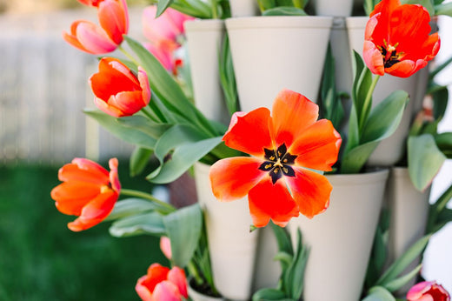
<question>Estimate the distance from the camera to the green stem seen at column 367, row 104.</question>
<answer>The distance from the camera to the green stem seen at column 367, row 104 comes out to 78.0 cm.</answer>
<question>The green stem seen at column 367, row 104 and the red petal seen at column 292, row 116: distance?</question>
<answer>The direct distance between the green stem seen at column 367, row 104 and the red petal seen at column 292, row 116 works out to 12.1 cm.</answer>
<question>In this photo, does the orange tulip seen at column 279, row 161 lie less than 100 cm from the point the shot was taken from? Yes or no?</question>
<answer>yes</answer>
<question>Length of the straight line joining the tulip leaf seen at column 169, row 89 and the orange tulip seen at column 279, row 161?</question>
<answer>distance from the tulip leaf seen at column 169, row 89 to the orange tulip seen at column 279, row 161 is roughly 19.0 cm</answer>
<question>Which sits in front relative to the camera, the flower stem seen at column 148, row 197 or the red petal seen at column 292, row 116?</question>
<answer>Depth-wise, of the flower stem seen at column 148, row 197 and the red petal seen at column 292, row 116, the nearer is the red petal.</answer>
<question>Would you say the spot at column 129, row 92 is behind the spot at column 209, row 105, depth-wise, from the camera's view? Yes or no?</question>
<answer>no</answer>
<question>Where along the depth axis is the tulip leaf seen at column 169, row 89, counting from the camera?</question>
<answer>The tulip leaf seen at column 169, row 89 appears at a camera distance of 84.5 cm.</answer>
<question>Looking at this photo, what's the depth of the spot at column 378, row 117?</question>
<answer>Looking through the camera, the spot at column 378, row 117 is about 79.6 cm away.</answer>
